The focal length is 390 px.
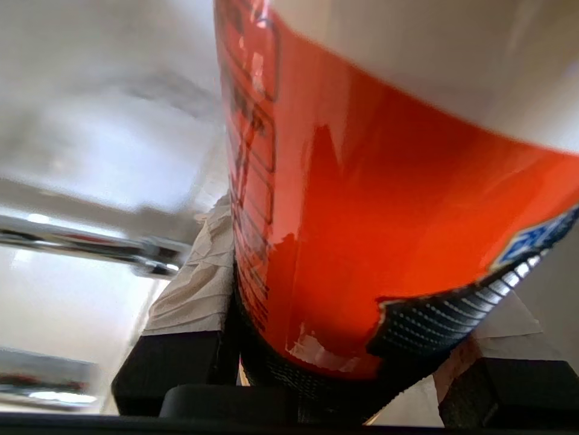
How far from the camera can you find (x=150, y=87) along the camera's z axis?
40.0cm

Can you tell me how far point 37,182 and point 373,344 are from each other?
384mm

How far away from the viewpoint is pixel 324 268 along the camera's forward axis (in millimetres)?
63

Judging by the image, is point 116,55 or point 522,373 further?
point 116,55

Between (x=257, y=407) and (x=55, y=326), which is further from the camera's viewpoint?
(x=55, y=326)

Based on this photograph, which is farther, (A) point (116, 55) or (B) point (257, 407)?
(A) point (116, 55)

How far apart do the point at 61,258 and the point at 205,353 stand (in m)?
0.385

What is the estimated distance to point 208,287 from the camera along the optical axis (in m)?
0.095

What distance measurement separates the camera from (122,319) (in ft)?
1.535

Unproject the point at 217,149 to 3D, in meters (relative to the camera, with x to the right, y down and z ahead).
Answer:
(-0.086, -0.081, 0.473)

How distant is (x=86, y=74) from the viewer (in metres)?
0.358

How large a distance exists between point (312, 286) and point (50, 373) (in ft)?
0.567

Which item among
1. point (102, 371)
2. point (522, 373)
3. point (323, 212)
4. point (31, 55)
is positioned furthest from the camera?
point (102, 371)

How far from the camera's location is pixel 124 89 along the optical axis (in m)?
0.384

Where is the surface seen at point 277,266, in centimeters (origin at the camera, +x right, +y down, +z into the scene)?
(-0.2, 0.8, 6.8)

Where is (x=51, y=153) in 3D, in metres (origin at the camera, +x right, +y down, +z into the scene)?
(-0.217, -0.058, 0.361)

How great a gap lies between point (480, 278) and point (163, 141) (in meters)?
0.411

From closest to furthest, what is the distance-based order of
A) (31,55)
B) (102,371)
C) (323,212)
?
(323,212), (31,55), (102,371)

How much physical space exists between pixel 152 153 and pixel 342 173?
40.7 cm

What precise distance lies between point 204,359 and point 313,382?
0.080 ft

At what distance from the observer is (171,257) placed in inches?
16.13

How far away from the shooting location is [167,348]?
0.081 m

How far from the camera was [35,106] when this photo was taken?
34.1cm
